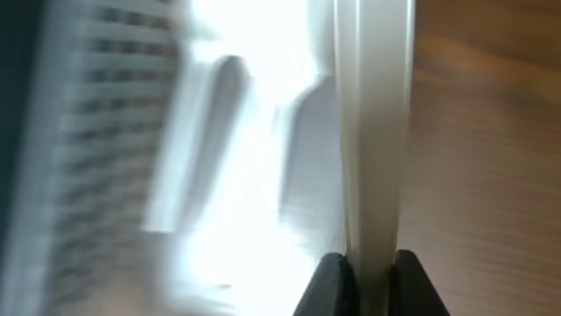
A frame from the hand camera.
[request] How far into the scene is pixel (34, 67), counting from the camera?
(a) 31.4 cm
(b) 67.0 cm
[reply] a
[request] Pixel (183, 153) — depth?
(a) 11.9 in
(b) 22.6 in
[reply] a
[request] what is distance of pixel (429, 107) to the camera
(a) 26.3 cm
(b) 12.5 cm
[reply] a
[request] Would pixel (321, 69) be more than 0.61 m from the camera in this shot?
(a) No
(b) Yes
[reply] a
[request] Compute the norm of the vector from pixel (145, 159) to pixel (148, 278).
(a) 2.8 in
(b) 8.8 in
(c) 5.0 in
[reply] a
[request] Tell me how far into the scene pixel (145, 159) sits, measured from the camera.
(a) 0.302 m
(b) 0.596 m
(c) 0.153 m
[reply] a
